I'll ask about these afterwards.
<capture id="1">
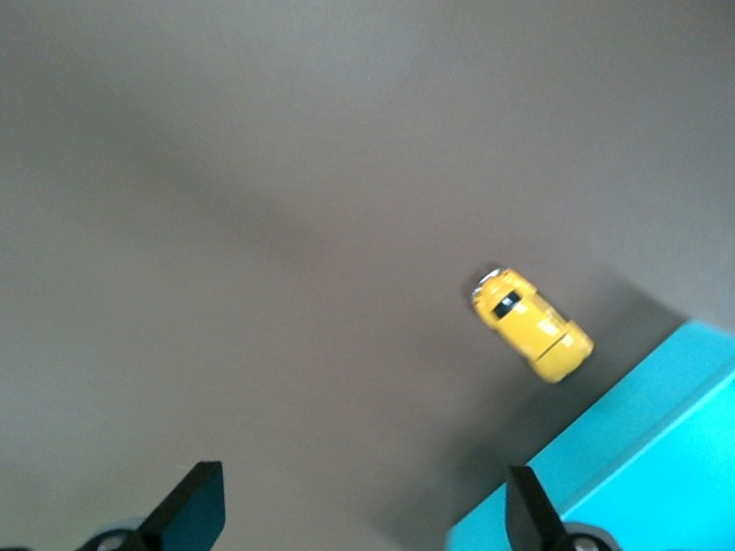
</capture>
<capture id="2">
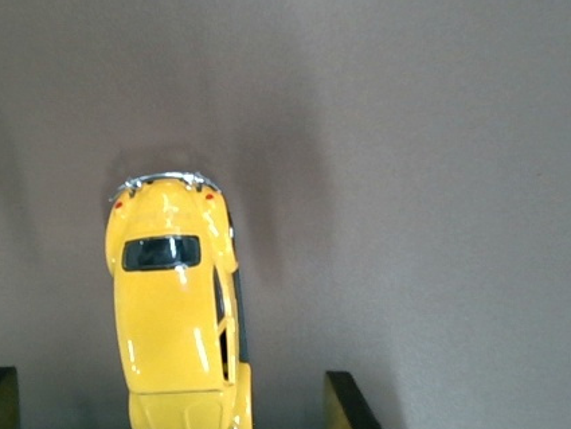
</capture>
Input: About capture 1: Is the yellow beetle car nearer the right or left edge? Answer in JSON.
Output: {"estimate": "right"}
